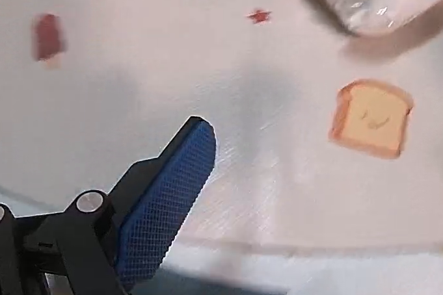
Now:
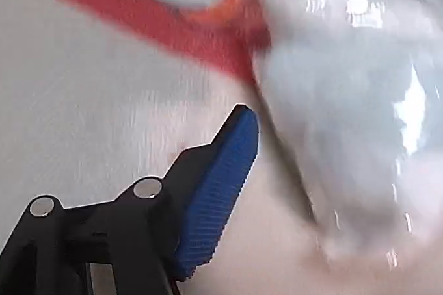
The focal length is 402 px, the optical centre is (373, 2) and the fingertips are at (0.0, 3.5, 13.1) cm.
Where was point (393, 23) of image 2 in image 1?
out of view
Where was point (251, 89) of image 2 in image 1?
out of view
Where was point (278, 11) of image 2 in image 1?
out of view
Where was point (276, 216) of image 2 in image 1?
[320, 31]
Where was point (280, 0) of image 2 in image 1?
out of view
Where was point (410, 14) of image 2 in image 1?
out of view
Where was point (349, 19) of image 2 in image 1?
out of view
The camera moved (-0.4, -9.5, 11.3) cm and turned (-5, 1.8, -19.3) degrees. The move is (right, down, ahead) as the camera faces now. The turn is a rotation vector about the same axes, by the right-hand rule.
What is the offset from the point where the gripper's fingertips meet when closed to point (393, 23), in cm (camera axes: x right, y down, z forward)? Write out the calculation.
In image 1: out of view, so can't triangulate
Depth ≈ 13.8 cm
Right of the camera = (x − centre x) × depth ÷ focal length = (393 − 373) × 13.8 ÷ 402 = 0.7 cm
Down from the camera = (y − centre y) × depth ÷ focal length = (23 − 2) × 13.8 ÷ 402 = 0.7 cm
Offset = (right, down, depth) − fingertips = (0.7, 0.7, 13.8) − (0.0, 3.5, 13.1) = (0.7, -2.8, 0.7) cm
Between the fingers? no
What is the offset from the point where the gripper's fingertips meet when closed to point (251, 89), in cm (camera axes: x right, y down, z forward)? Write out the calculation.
In image 1: out of view, so can't triangulate
Depth ≈ 15.5 cm
Right of the camera ≈ -5.0 cm
Down from the camera ≈ 3.6 cm
Offset = (right, down, depth) − fingertips = (-5.0, 3.6, 15.5) − (0.0, 3.5, 13.1) = (-5.0, 0.1, 2.4) cm
Between the fingers? no
